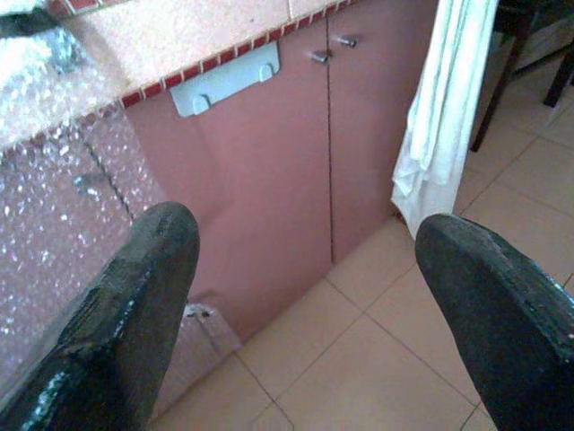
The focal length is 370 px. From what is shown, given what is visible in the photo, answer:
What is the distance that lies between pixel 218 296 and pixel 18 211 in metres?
0.436

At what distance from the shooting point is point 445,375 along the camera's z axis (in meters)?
0.786

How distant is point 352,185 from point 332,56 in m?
0.330

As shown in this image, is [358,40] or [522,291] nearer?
[522,291]

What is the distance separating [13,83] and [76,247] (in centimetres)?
16.2

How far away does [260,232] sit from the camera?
66.7cm

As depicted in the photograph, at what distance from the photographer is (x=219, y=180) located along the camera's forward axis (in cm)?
51.8

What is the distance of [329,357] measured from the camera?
839mm

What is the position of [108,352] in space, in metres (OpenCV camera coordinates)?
(-0.028, 0.021, 0.055)

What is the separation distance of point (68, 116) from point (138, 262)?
265 millimetres

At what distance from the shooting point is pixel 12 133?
25.8 centimetres

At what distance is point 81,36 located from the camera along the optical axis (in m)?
0.264

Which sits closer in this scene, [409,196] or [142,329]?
[142,329]

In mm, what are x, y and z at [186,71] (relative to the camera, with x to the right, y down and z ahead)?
(-98, -136, 342)

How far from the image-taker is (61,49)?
0.835ft

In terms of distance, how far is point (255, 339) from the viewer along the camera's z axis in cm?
88.1

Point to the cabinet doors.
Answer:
(359, 153)

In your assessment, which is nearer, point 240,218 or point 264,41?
point 264,41
